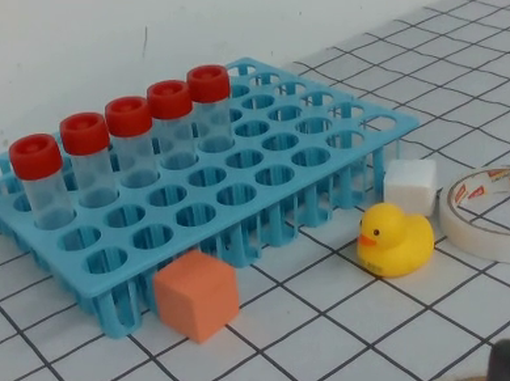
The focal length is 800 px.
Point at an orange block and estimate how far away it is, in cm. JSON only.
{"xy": [196, 291], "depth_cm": 44.0}
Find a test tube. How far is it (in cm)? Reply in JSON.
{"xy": [36, 160], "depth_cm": 45.6}
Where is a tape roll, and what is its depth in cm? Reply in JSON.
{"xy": [493, 245], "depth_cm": 49.0}
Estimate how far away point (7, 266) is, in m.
0.541
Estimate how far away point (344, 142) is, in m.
0.558
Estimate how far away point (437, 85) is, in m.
0.724
